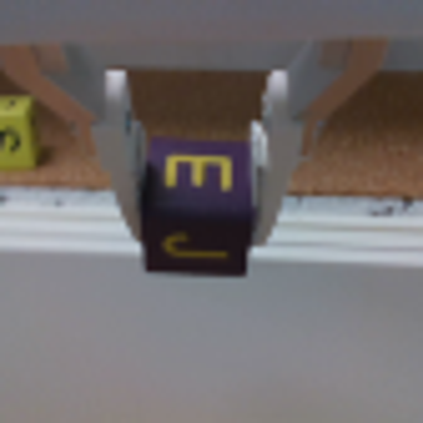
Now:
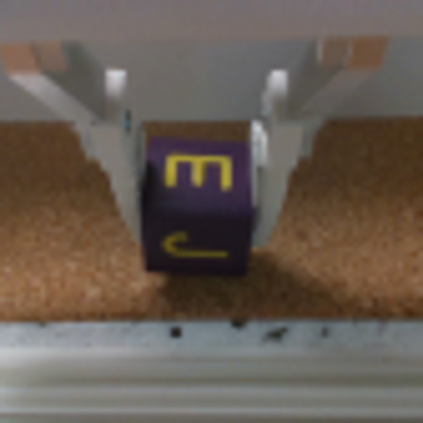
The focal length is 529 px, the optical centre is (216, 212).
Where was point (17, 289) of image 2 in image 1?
[74, 174]
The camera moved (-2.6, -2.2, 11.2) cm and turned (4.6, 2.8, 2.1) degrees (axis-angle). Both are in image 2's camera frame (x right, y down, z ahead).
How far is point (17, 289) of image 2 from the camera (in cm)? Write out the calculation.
Match in image 1: (74, 174)
Lens distortion: small
Corrected for the turn = (74, 174) rotated by (-4.6, -2.8, -2.1) degrees = (46, 222)
Shift in y = 222 − 289 = -67 px
Pixels from centre = 222 − 212 = 10 px
Depth = (focal length × move down − pixels from centre × move ahead) ÷ shift = (529 × (-2.2) − 10 × 11.2) ÷ (-67) = (-1163.8 − 112) ÷ (-67) = -1275.8 ÷ (-67) = 19.0 cm
